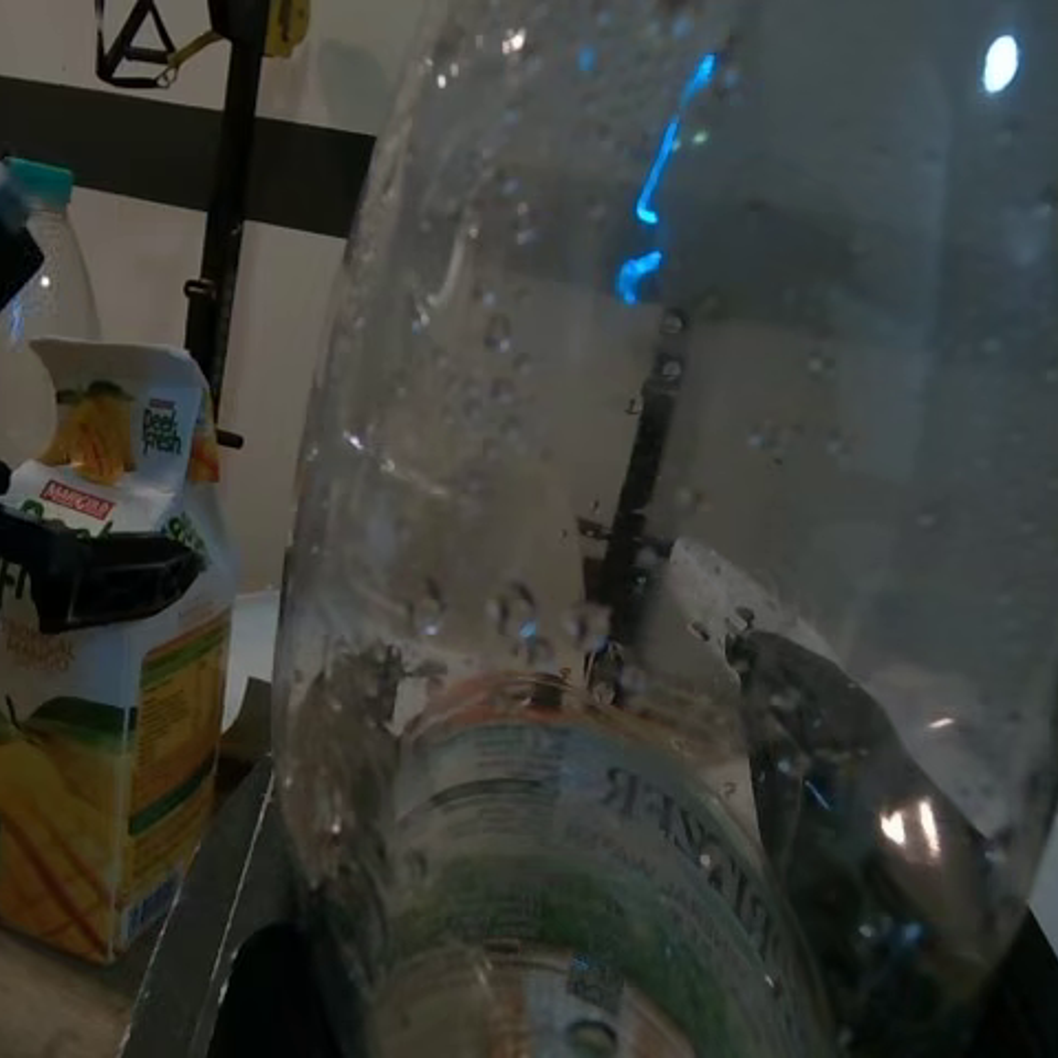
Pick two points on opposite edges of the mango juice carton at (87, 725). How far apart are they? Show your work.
Physical size ~ 21.9 cm
Endpoints: (67, 950), (123, 346)
Size in pixels = sqrt((123 - 67)**2 + (950 - 346)**2) = 607 px
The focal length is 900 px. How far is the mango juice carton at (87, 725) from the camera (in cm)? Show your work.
Depth = focal length * physical size / size in pixels = 900 * 21.9 / 607 = 32.5 cm
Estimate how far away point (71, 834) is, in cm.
31.8
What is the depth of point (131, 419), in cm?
31.1
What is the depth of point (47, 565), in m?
0.259
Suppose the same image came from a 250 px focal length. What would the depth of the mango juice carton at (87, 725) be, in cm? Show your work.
Depth = focal length * physical size / size in pixels = 250 * 21.9 / 607 = 9.0 cm
